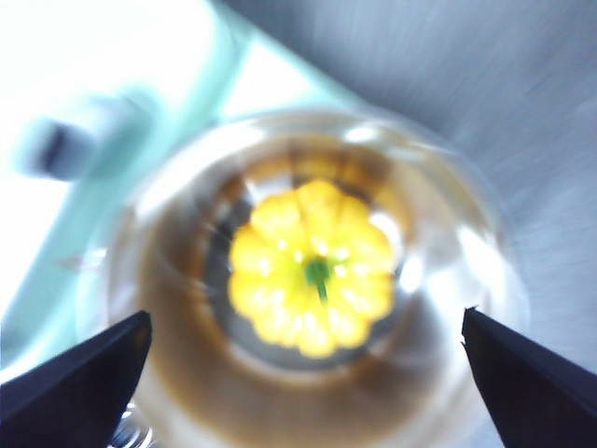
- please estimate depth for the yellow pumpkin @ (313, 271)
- Approximately 7.4 inches.
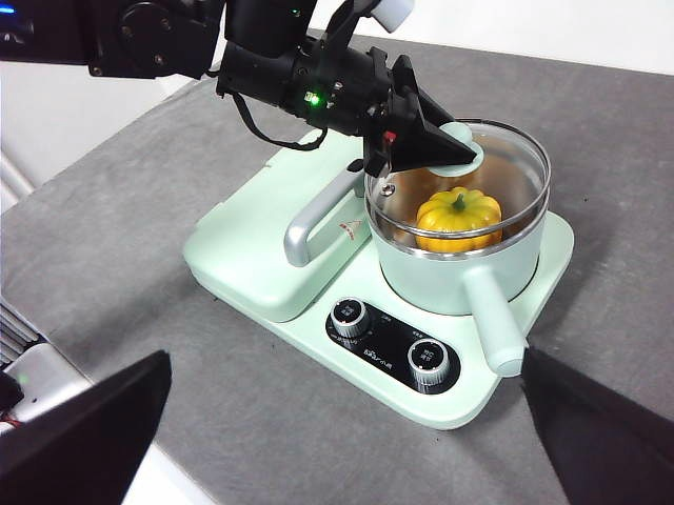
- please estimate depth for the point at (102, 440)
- Approximately 3.7 inches.
